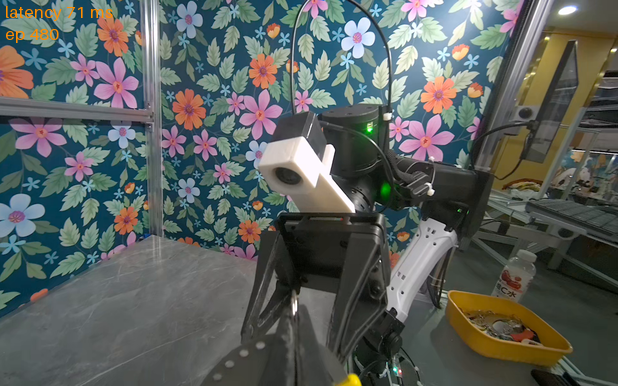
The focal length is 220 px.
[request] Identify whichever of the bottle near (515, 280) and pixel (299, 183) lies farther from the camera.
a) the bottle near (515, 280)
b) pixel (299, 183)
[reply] a
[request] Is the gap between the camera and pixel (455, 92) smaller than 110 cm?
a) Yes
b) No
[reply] a
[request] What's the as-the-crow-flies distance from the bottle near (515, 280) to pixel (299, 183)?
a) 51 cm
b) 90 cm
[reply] b
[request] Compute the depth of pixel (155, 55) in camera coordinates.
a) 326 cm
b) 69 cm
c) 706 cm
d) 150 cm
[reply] b
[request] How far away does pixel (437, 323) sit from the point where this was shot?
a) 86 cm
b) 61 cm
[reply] b
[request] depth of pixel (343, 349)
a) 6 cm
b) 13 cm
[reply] b
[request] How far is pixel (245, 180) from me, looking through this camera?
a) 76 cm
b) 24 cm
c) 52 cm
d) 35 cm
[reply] a
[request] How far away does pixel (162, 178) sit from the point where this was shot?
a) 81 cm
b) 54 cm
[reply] a
